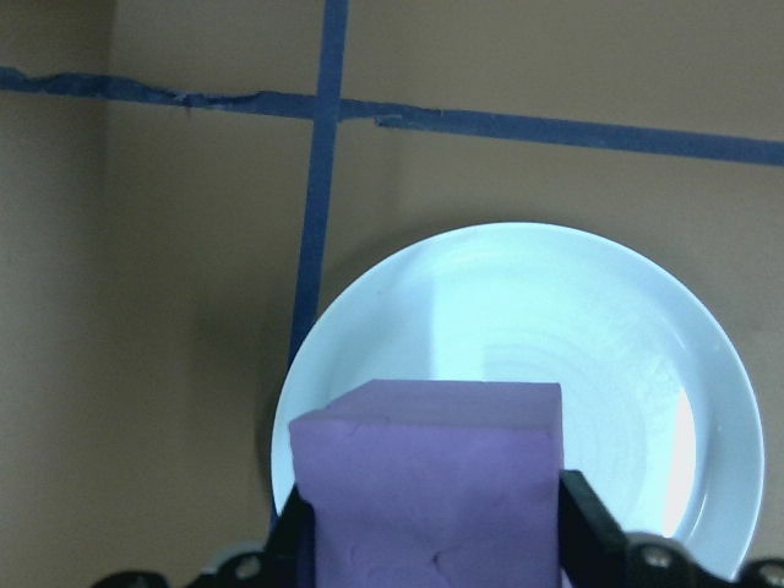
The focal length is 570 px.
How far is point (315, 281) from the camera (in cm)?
24.4
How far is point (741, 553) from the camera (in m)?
0.228
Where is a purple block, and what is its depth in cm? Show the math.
Pixel: (429, 478)
Endpoints: (297, 483), (557, 483)
Size in pixels = 557 - 297 = 260 px
Physical size: about 6.2 cm
Depth = focal length * physical size / size in pixels = 570 * 6.2 / 260 = 13.6 cm
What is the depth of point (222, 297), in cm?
24.6
